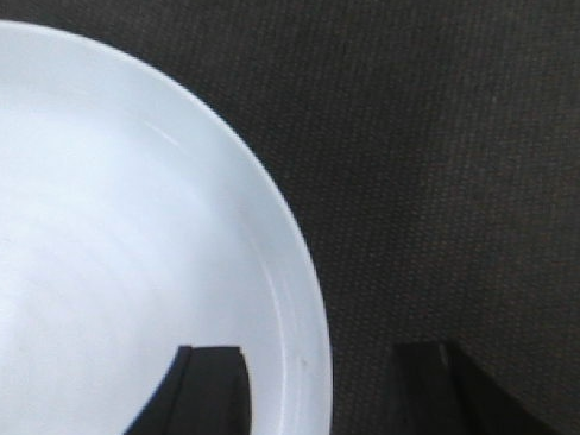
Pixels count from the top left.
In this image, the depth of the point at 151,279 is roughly 0.16 m.
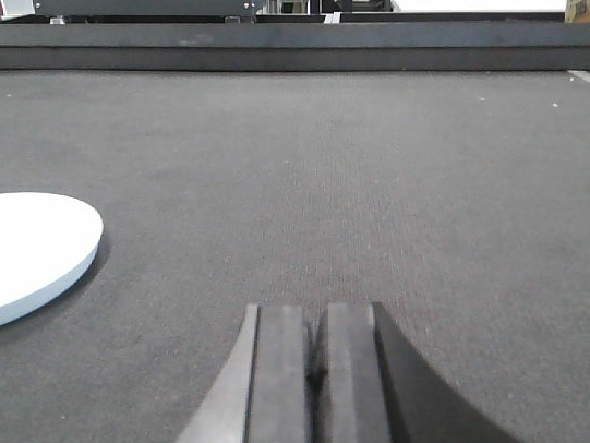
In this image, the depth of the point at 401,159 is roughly 0.59 m.
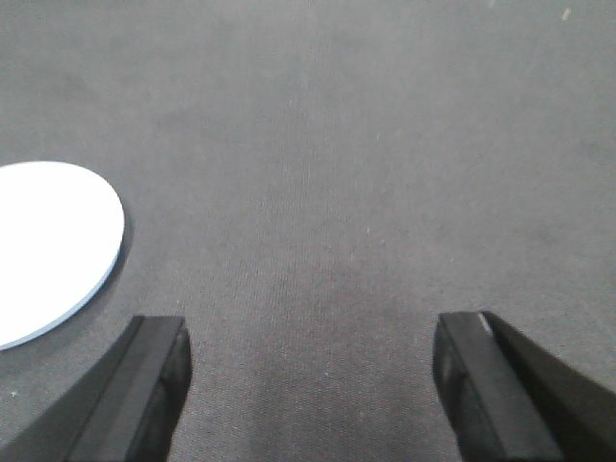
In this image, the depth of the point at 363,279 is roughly 0.38 m.
